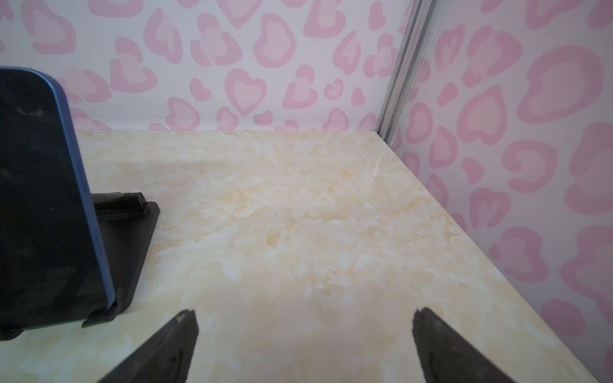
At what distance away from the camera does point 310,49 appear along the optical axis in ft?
1.281

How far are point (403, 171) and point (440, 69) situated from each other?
17.3 cm

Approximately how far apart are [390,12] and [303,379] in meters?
0.489

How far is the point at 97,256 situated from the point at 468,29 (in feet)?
1.610

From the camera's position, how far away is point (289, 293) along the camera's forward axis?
200 millimetres

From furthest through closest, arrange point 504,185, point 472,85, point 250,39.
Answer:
point 250,39 > point 472,85 > point 504,185

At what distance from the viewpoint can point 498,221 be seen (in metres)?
0.305

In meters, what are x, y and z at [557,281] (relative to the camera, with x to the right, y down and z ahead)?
(0.277, 0.092, 0.248)

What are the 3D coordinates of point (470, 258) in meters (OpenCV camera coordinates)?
(0.186, 0.071, 0.254)

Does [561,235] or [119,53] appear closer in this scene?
[561,235]

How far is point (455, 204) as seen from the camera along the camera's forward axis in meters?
0.364

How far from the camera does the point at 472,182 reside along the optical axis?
337mm

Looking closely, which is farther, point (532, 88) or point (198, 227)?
point (532, 88)

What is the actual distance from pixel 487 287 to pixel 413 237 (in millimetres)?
80

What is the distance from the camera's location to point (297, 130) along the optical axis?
18.61 inches

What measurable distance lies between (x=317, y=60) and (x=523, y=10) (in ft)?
0.889

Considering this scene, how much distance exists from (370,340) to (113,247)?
9.39 inches

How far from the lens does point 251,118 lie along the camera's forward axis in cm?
43.9

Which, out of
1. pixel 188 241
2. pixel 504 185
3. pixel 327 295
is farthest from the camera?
pixel 504 185

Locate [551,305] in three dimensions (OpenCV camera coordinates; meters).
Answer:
(0.277, 0.121, 0.254)

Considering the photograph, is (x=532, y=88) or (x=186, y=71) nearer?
(x=532, y=88)

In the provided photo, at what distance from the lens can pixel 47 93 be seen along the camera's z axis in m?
0.118

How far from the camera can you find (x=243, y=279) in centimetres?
20.4
